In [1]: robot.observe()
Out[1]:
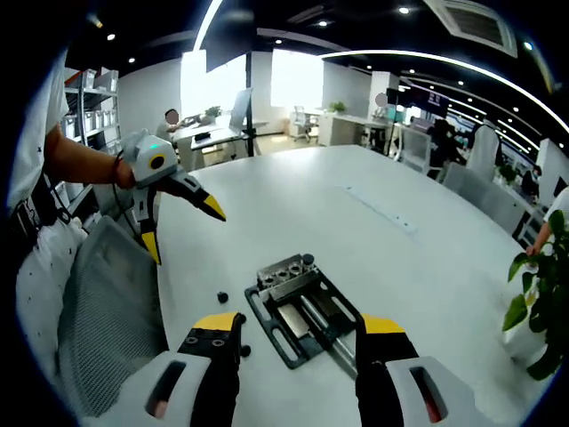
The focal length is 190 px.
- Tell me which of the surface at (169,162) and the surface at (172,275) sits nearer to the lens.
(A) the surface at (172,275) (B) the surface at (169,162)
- B
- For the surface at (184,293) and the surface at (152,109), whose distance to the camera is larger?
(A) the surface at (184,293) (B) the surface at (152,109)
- B
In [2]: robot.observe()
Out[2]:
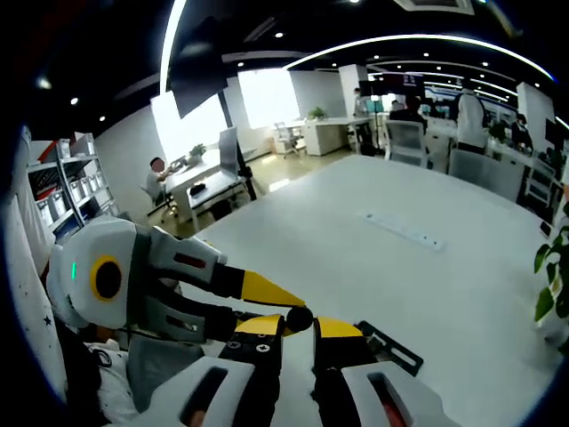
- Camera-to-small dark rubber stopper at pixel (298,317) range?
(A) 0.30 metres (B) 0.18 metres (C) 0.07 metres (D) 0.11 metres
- D
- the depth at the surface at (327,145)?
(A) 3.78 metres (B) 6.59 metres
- A
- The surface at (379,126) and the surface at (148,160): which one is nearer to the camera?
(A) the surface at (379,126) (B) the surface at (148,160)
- B
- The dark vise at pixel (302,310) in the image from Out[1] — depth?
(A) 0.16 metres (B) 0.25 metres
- B
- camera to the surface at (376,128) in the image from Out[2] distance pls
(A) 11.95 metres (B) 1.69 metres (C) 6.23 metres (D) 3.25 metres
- D
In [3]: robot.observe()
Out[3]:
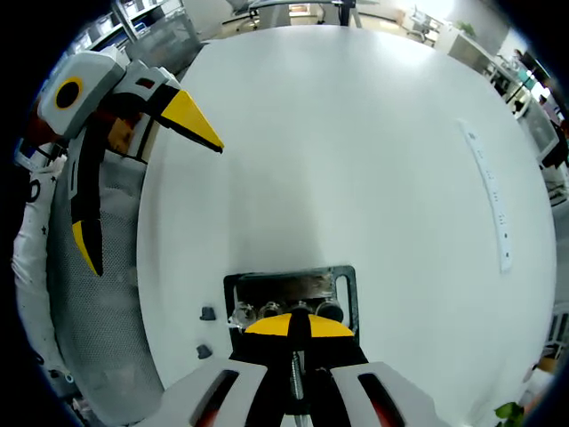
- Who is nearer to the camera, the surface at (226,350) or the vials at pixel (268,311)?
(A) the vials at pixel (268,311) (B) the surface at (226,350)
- A
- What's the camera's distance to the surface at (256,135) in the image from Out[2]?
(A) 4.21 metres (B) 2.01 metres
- A
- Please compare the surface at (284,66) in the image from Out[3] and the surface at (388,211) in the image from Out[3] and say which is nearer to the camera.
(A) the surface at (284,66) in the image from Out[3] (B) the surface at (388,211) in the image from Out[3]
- B
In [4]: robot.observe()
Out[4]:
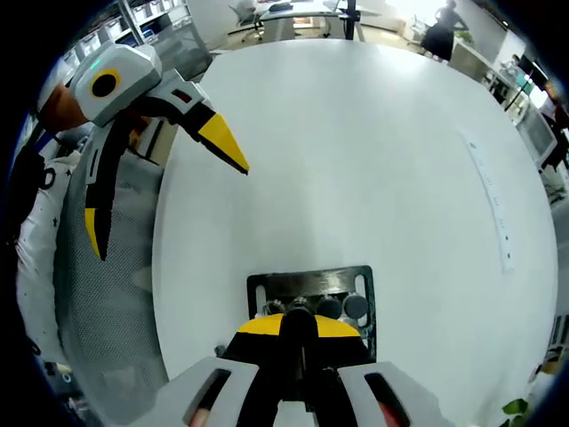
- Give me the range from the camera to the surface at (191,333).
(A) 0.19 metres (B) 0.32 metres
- A
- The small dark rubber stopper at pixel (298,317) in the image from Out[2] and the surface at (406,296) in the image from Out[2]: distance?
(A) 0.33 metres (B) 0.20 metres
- A
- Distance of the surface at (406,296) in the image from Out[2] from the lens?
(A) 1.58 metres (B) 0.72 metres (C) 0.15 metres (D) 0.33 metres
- D
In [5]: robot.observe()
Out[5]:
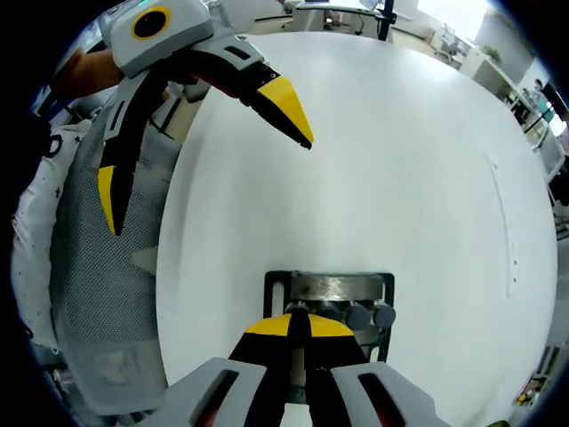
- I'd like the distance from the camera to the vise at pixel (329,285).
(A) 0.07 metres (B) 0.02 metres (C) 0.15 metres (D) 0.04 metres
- C
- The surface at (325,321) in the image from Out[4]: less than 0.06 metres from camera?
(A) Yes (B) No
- B
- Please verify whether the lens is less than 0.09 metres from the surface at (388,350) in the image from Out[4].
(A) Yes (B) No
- B
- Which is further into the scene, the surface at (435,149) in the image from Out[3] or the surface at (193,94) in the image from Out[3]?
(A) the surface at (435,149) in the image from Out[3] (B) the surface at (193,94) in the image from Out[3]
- B
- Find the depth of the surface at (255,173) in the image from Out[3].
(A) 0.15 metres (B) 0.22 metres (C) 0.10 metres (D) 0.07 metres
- B
